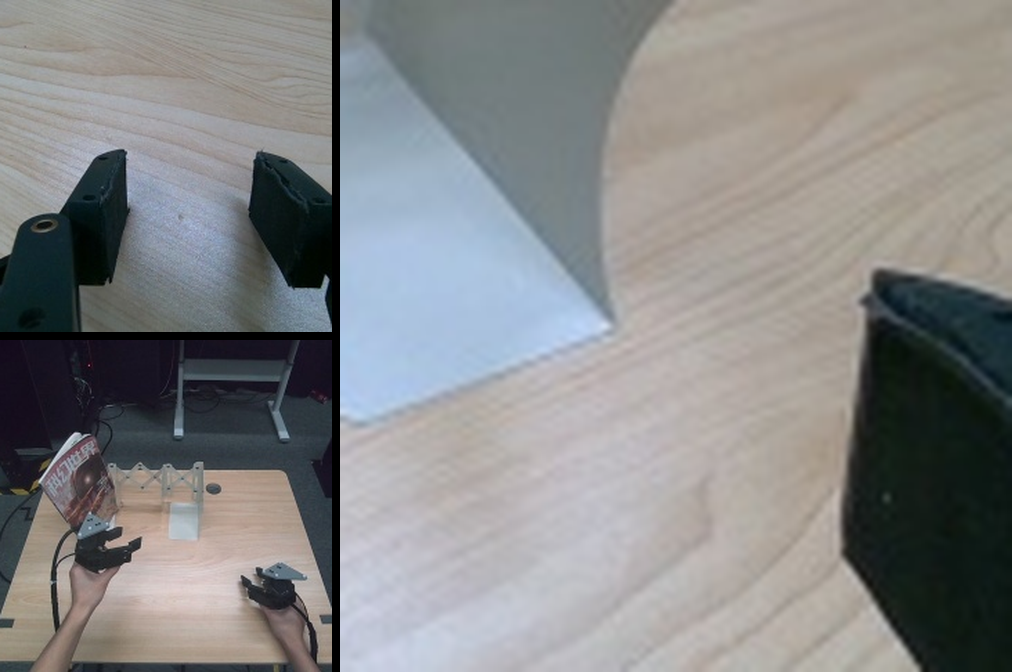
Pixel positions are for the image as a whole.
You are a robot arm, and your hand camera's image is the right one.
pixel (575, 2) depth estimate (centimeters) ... 33.0
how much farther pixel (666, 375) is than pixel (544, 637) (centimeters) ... 6.6
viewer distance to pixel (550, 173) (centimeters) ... 35.7
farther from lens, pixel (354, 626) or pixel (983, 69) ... pixel (983, 69)
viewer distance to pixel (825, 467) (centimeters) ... 35.0
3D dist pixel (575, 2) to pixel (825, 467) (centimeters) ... 13.2
